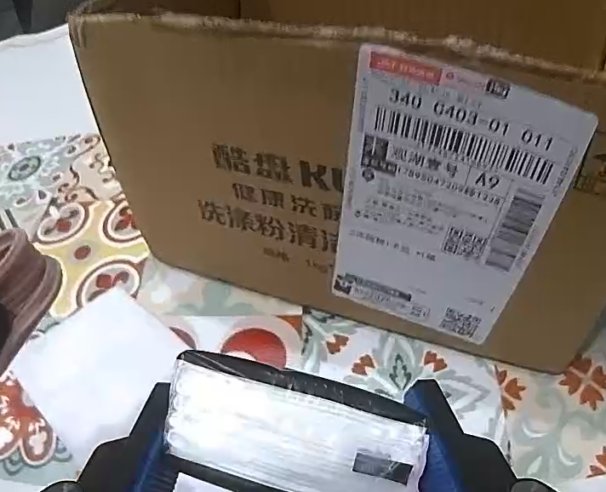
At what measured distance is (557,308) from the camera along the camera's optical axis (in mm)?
190

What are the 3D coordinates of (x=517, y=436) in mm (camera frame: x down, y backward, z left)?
(82, -205, -93)

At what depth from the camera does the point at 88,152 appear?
383mm

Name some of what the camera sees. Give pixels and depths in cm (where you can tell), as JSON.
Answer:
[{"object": "band", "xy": [6, 291]}, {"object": "cardboard box", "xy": [376, 146], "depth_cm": 17.1}, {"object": "tissue pack", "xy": [297, 427], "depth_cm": 9.7}, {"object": "white cloth", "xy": [100, 359], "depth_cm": 24.4}]

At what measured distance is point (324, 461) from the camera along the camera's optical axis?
9.5cm

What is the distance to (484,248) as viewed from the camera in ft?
0.600

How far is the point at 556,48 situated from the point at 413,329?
0.168 metres

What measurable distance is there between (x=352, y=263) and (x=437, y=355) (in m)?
0.064

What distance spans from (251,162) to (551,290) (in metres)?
0.125

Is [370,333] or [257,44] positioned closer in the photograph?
[257,44]

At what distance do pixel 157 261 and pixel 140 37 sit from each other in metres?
0.148

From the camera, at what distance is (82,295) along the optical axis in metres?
0.280

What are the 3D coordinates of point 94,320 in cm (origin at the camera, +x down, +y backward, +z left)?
(3.9, -26.2, 11.0)

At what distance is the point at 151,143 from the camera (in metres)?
0.215

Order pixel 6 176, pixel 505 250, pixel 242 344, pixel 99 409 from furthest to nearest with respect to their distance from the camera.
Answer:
pixel 6 176 > pixel 242 344 > pixel 99 409 > pixel 505 250

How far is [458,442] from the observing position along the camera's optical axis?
0.304ft

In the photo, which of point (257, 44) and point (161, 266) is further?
point (161, 266)

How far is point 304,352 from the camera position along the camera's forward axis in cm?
24.5
